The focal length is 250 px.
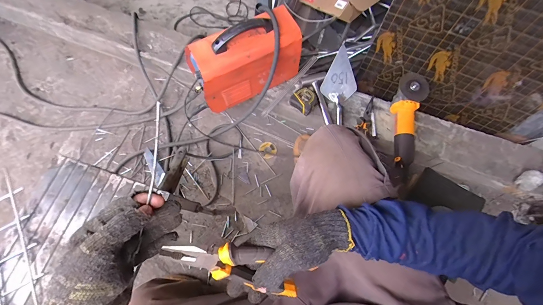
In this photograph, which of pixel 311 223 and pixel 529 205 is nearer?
pixel 311 223

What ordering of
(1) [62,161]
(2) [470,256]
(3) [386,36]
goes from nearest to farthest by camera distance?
(2) [470,256], (1) [62,161], (3) [386,36]

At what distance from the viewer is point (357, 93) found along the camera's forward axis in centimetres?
87.5

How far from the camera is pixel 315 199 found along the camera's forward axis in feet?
1.327

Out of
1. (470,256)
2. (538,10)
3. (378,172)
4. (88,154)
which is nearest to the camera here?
(470,256)

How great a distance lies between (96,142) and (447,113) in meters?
1.266

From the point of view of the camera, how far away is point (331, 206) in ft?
1.299

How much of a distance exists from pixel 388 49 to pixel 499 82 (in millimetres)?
333

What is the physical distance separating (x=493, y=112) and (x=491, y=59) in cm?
21.2

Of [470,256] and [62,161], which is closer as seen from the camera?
[470,256]

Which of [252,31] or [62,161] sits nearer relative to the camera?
[62,161]

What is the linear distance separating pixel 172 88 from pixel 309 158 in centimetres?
80.0

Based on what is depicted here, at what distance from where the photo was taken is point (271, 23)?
2.247ft

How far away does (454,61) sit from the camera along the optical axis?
75.9cm

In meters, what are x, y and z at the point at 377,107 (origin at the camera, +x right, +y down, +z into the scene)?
(0.362, -0.154, 0.864)

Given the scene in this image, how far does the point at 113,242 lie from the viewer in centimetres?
24.1

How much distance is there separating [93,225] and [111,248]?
1.69 inches

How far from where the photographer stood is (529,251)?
0.884 ft

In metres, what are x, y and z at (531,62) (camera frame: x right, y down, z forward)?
(0.710, -0.248, 0.692)

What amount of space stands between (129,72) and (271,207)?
787 mm

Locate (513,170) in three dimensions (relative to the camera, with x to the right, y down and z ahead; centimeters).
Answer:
(73.8, 5.6, 77.2)

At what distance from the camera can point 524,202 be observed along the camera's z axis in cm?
80.4

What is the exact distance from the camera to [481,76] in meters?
0.763
